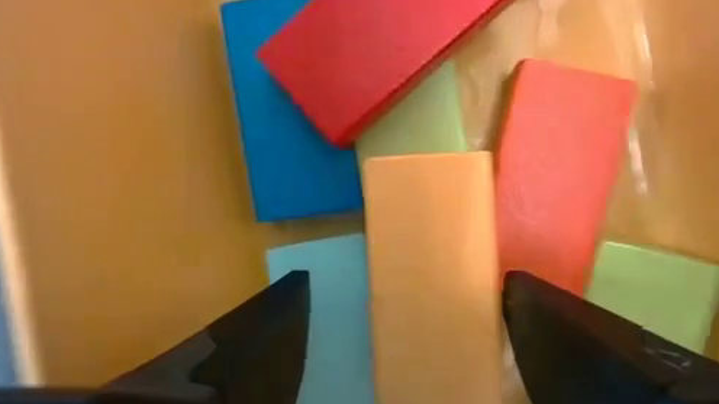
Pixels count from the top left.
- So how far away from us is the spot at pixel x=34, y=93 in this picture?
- 7.5 cm
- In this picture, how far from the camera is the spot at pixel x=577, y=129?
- 11.8 cm
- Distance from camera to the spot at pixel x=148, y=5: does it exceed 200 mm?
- No
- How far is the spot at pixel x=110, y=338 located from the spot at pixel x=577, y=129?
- 11.4 cm
